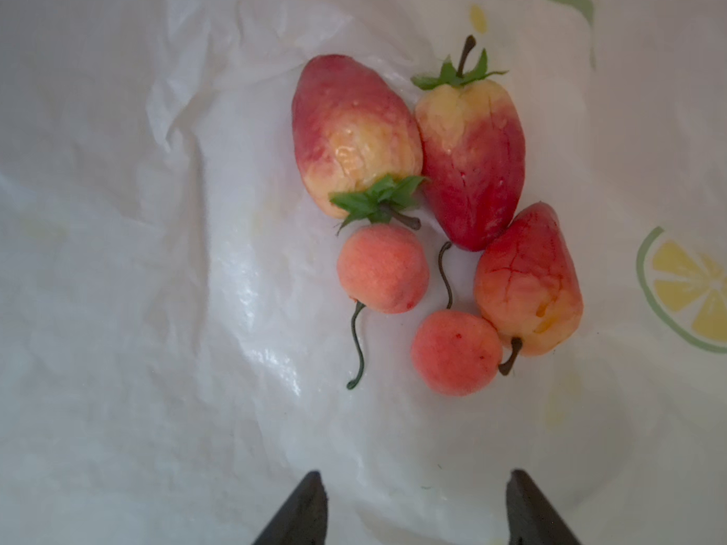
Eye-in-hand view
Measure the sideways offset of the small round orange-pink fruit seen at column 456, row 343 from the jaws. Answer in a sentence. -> That's 1.8 centimetres right.
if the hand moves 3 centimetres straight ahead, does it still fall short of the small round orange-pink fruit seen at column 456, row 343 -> yes
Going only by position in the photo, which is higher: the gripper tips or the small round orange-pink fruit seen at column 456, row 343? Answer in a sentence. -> The small round orange-pink fruit seen at column 456, row 343 is higher in the photo.
